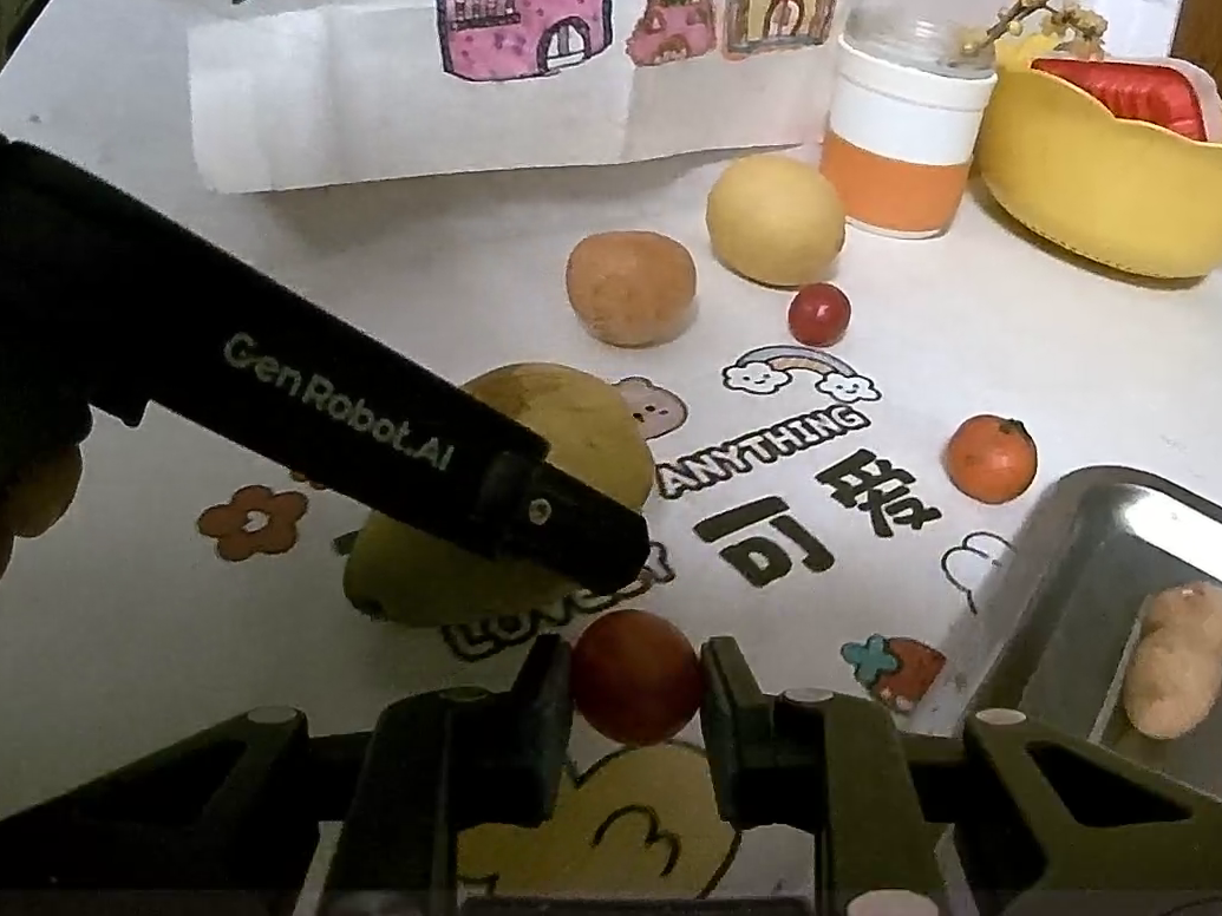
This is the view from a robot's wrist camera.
Of the two, the cherry tomato located at (635,665) and the small orange located at (989,457), which is closest to the camera? -> cherry tomato
How wide is the cherry tomato located at (635,665) where the fingers would close on it in centimeters? Digits only. -> 2.1
Estimate the real-world distance between the small orange located at (989,457) and the cherry tomato located at (635,665). Report lengths in centimeters. Digits only. -> 17.7
